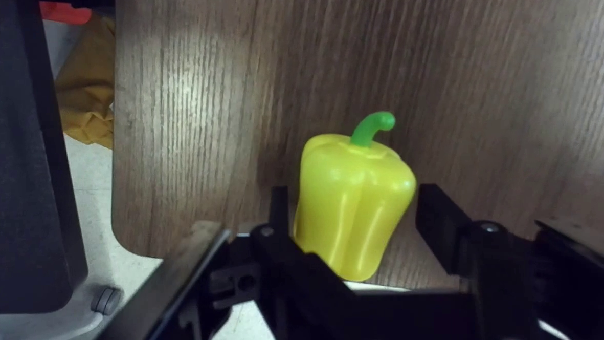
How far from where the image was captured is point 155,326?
0.08 m

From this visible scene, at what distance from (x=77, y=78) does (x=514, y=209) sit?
76.0cm

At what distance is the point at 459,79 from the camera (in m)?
0.17

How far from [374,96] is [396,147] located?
26mm

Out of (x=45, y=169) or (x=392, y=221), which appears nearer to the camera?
(x=392, y=221)

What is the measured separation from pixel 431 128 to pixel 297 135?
0.06m

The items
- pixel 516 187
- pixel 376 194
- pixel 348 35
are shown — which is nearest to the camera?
pixel 376 194

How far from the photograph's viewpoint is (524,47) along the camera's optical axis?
16.5cm

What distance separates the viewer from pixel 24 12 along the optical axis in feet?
0.50

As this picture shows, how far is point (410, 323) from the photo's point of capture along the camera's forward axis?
8.7 centimetres

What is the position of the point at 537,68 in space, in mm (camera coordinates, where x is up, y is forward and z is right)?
(45, 168, 104)

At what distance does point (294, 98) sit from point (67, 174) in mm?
117

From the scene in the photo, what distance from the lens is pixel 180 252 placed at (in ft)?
0.36

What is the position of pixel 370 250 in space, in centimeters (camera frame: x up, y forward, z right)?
(-3.2, 15.3, 2.8)

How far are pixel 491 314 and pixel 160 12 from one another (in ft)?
0.53

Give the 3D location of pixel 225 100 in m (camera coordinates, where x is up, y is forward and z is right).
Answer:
(0.032, 0.169, -0.035)

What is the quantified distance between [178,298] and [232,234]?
99 millimetres

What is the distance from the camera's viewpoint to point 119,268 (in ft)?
3.10

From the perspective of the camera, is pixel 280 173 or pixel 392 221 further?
pixel 280 173

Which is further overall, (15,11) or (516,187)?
(516,187)

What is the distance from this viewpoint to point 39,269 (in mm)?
184

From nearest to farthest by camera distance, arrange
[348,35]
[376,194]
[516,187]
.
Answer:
[376,194], [348,35], [516,187]

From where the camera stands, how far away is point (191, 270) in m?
0.10
